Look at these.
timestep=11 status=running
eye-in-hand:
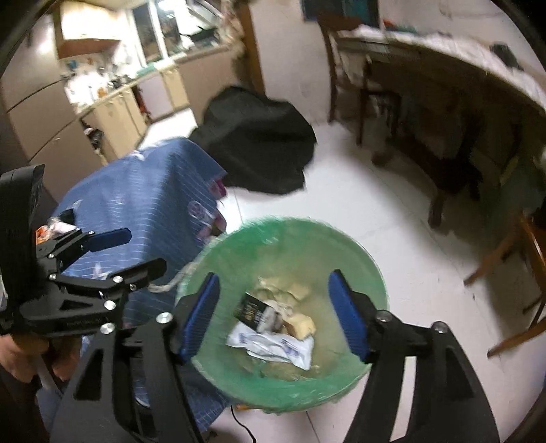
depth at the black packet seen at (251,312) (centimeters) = 30.5
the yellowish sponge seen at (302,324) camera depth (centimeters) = 28.7
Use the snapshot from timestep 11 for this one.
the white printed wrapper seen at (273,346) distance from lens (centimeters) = 27.4
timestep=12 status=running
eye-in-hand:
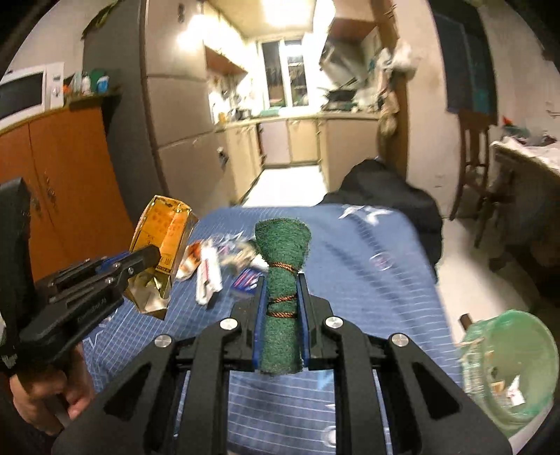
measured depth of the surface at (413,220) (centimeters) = 107.2
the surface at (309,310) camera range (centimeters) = 8.6
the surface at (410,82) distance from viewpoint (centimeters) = 98.1
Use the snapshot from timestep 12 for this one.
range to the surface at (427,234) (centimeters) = 110.3
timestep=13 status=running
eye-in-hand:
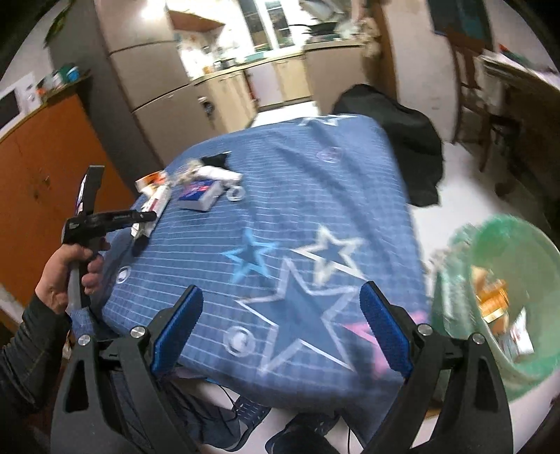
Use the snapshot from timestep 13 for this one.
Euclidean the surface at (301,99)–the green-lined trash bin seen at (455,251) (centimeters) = 315.4
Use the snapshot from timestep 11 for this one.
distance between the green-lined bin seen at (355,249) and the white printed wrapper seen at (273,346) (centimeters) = 18.4
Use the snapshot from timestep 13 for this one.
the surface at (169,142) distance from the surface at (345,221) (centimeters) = 107.9
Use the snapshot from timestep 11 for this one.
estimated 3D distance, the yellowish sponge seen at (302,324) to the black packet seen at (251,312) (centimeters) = 8.1
